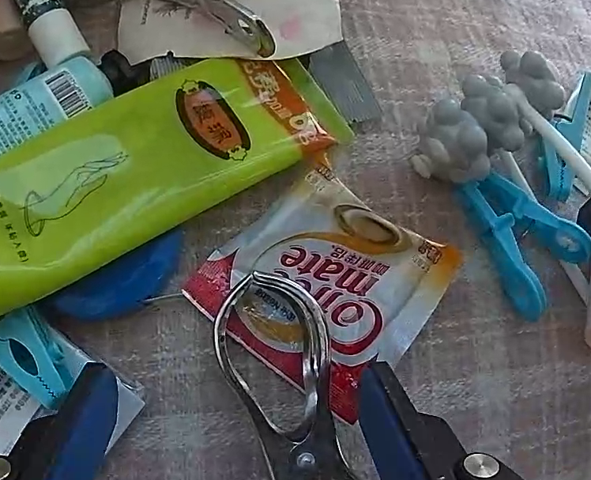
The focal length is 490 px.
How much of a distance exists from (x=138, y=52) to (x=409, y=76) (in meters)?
0.092

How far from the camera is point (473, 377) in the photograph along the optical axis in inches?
5.45

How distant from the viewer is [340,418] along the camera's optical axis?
130mm

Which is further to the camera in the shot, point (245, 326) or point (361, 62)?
point (361, 62)

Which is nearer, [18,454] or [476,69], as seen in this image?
[18,454]

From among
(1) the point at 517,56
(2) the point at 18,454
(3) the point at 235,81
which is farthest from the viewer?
(3) the point at 235,81

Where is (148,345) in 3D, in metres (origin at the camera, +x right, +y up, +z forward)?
(-0.041, -0.030, 0.129)

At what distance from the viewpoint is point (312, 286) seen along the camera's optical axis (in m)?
0.134

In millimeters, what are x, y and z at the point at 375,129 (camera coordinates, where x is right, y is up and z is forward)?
(26, 36, 154)

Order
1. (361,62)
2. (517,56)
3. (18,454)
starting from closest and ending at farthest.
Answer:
1. (18,454)
2. (517,56)
3. (361,62)

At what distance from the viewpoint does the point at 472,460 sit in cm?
7.6

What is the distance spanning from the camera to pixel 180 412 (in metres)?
0.126

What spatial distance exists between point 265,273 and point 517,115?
8.1 centimetres

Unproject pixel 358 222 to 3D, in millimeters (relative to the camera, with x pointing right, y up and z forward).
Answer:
(17, 5, 130)

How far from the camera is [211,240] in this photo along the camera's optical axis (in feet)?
0.444

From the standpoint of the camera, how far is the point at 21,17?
0.127 m

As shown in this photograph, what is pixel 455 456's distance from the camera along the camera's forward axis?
79mm

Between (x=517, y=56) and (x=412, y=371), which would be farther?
(x=412, y=371)

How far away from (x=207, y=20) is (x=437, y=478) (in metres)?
0.137

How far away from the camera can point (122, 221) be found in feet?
0.368

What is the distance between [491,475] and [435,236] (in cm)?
8.6

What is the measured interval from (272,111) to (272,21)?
31 mm

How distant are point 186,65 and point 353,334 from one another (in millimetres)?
93
